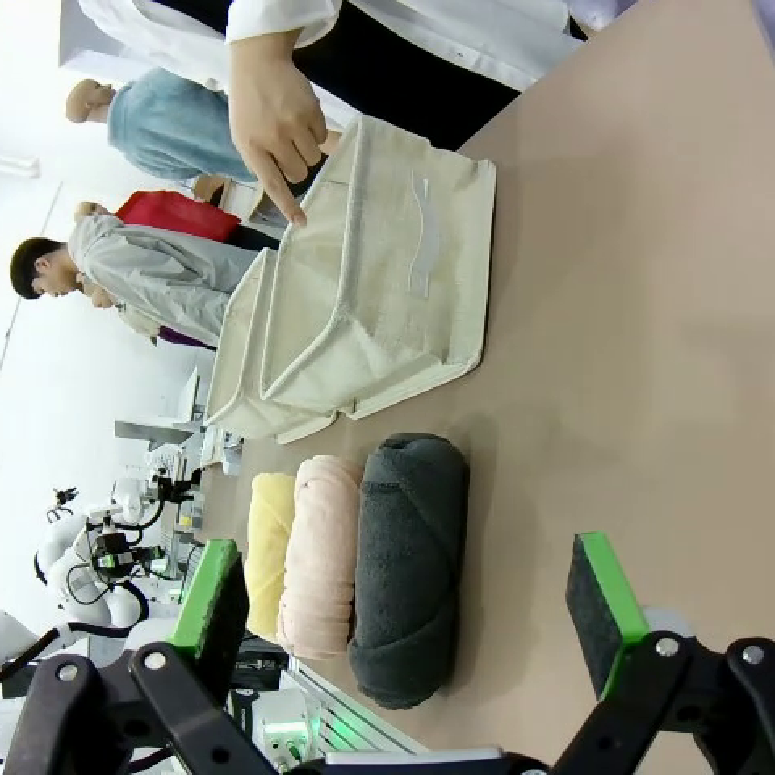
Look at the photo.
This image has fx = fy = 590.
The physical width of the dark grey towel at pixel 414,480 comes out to 7.7 centimeters.
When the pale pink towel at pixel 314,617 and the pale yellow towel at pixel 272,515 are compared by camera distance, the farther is the pale yellow towel.
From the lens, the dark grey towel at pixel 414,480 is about 42.0 centimeters away.
